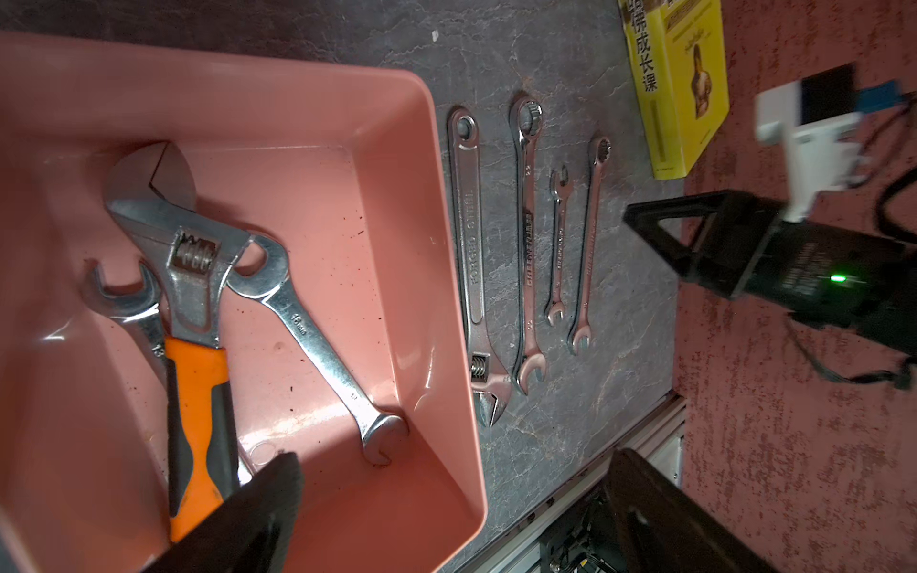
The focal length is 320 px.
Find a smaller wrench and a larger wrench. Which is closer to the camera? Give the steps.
Smaller wrench: pixel (561, 189), depth ≈ 32.9 cm
Larger wrench: pixel (492, 383), depth ≈ 28.7 cm
Compare the depths: 28.7 < 32.9
Closer to the camera: larger wrench
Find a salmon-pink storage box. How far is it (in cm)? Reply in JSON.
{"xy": [310, 144], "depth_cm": 19.0}
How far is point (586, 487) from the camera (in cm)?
42.2
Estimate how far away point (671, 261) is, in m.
0.259
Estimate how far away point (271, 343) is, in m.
0.190
